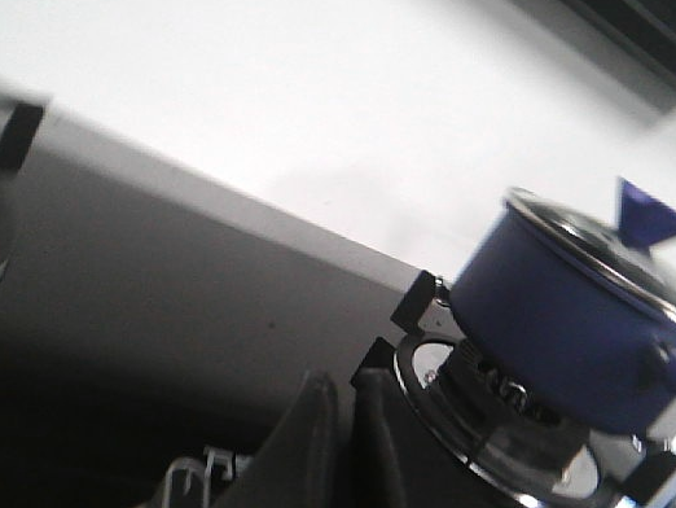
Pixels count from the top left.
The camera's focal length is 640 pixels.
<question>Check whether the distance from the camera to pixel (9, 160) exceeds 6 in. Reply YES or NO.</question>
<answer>YES.</answer>
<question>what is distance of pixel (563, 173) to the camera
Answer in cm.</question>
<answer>Somewhere near 67.8 cm.</answer>
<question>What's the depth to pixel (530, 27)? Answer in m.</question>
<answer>0.590 m, roughly.</answer>
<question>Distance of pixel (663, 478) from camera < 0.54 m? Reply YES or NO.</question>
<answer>YES.</answer>
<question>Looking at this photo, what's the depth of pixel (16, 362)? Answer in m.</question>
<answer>Roughly 0.286 m from the viewpoint.</answer>
